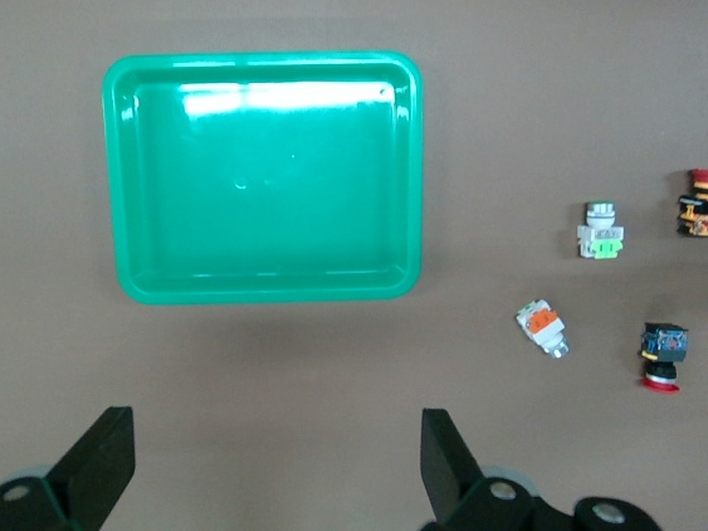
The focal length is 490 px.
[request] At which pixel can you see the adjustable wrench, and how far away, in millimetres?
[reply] I can't answer that: there isn't an adjustable wrench in the photo.
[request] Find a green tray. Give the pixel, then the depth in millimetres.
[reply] (x=118, y=179), 511 millimeters
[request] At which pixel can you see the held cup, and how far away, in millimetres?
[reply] I can't see the held cup here.
